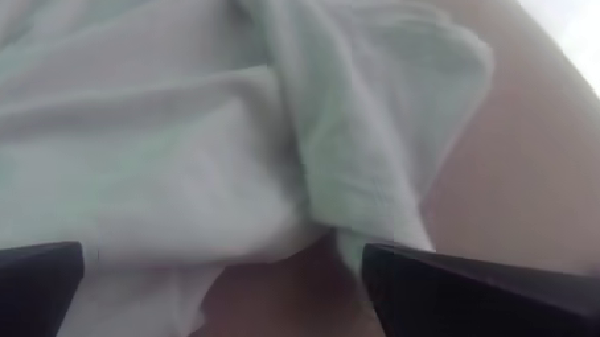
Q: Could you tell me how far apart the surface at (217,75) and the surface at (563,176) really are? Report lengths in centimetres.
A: Just about 30.6 cm.
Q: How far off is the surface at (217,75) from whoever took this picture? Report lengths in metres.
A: Its depth is about 0.257 m.
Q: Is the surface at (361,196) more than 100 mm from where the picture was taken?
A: yep
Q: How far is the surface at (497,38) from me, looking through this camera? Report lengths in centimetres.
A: Its depth is about 41.2 cm.
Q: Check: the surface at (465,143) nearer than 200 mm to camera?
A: nope
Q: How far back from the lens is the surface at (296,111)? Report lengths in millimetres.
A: Depth: 268 mm.
